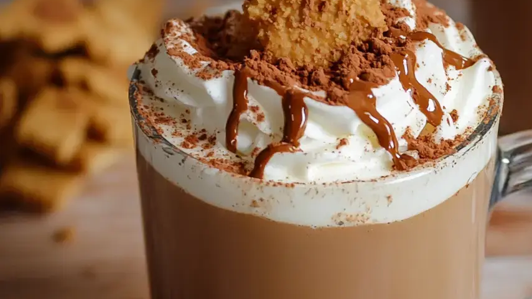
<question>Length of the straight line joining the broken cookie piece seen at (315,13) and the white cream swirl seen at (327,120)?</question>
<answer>2.9 cm</answer>
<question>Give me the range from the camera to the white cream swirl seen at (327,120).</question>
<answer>31.3 cm</answer>
